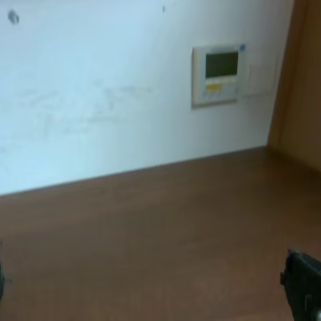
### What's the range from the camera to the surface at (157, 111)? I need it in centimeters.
~64.6 cm

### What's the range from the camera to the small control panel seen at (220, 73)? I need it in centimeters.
~65.5 cm

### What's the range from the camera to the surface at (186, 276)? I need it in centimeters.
~39.3 cm

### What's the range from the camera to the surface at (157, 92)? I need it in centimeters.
~62.7 cm

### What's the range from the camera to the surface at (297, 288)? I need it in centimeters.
~8.9 cm

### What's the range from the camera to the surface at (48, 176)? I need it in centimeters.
~61.7 cm

